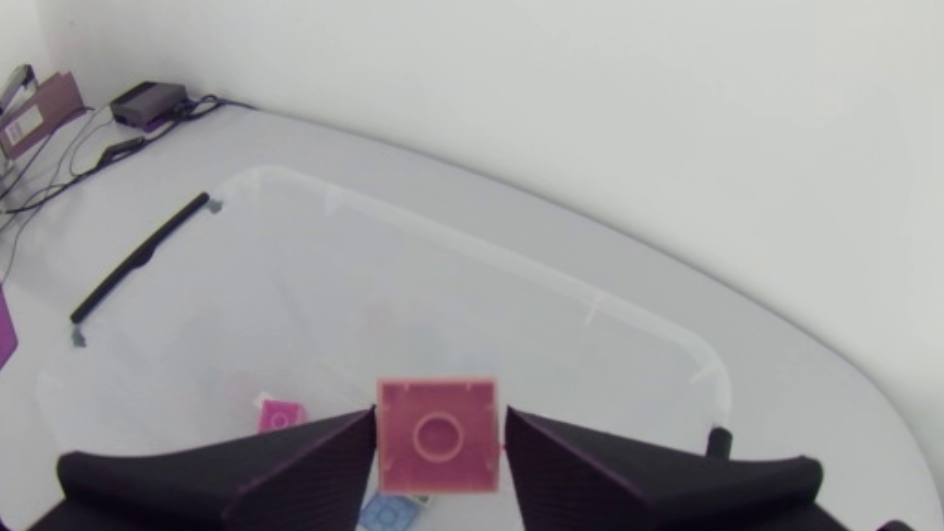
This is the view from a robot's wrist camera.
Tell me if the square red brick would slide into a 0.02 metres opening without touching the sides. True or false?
False.

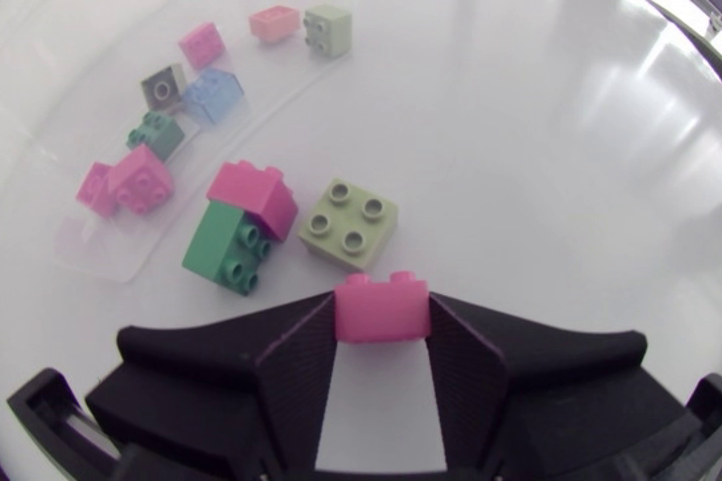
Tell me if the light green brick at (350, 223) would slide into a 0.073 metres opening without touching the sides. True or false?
True.

